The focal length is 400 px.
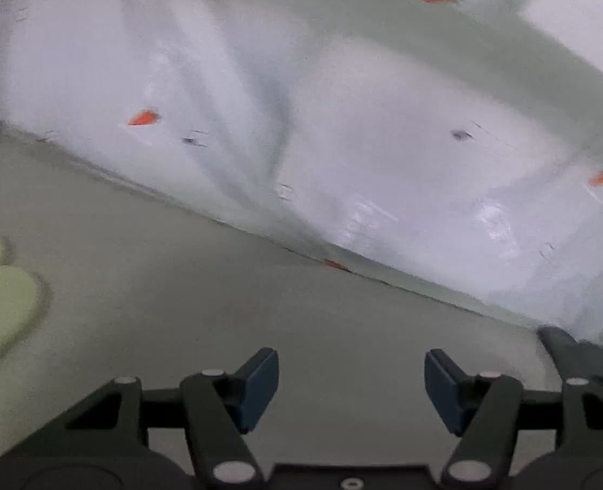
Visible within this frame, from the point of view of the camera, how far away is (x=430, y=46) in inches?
22.79

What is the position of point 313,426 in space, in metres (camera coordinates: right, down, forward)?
(0.008, 0.180, 0.376)

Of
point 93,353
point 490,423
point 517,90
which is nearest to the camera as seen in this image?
point 490,423

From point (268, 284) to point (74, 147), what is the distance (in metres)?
0.526

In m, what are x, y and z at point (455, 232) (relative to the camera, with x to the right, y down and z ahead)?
(0.278, -0.025, 0.699)

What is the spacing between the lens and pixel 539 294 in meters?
0.720

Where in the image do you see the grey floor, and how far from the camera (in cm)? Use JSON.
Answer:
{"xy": [174, 261], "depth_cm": 54.1}

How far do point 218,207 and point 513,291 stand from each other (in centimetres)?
59.9

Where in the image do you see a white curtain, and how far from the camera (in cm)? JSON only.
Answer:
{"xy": [400, 142], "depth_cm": 65.3}

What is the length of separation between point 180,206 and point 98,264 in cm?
23.5

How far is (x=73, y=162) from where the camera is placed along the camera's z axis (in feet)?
2.218

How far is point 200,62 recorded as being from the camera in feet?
2.094

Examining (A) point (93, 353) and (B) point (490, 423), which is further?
(A) point (93, 353)

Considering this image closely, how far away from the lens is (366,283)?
2.236 feet

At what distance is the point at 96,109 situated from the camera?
2.292 ft

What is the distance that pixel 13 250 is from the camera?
420 mm

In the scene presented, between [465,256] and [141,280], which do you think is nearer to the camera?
[141,280]

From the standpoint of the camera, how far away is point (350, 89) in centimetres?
63.0

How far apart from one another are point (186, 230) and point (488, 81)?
0.546 m
